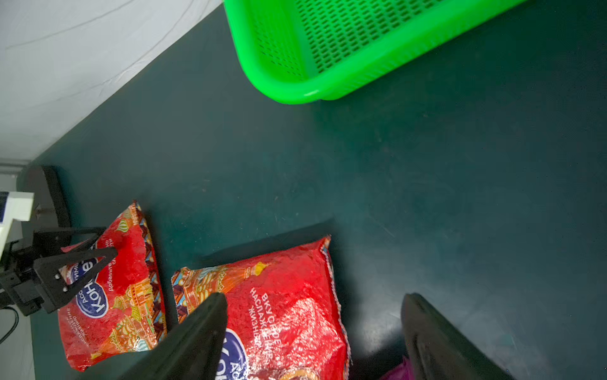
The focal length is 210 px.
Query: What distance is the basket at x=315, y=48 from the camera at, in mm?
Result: 276
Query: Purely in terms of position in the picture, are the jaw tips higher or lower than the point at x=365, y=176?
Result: lower
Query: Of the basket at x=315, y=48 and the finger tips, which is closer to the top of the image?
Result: the basket at x=315, y=48
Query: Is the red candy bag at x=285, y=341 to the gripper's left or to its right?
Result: left
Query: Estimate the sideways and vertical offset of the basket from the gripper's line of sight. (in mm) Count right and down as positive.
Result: 7, -114
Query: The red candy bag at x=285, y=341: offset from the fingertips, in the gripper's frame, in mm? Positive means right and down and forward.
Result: -23, 144, 67
